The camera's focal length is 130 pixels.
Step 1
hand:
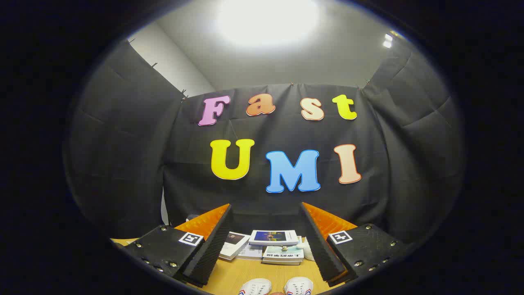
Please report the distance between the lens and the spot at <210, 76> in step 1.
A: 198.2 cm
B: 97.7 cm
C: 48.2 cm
A

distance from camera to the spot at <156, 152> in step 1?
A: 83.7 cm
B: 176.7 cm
A

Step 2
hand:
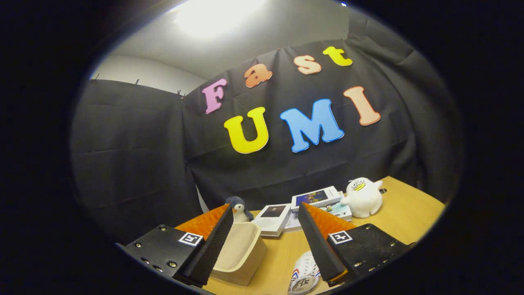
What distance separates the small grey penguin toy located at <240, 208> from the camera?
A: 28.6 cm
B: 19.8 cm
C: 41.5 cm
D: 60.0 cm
D

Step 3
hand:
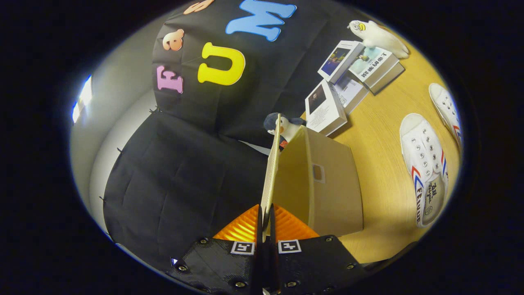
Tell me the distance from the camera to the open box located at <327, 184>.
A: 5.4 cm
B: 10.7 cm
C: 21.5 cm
C

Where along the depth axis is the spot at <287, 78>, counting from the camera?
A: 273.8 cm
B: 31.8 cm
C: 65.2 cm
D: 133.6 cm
C

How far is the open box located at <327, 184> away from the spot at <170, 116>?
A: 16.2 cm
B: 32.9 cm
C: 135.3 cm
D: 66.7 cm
C

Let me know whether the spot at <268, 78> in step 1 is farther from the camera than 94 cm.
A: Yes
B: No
A

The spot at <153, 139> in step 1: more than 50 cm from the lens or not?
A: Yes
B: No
A

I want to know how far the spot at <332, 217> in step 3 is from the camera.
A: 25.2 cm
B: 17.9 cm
B

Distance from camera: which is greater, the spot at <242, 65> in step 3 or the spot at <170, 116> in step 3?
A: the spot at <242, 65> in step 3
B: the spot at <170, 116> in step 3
B

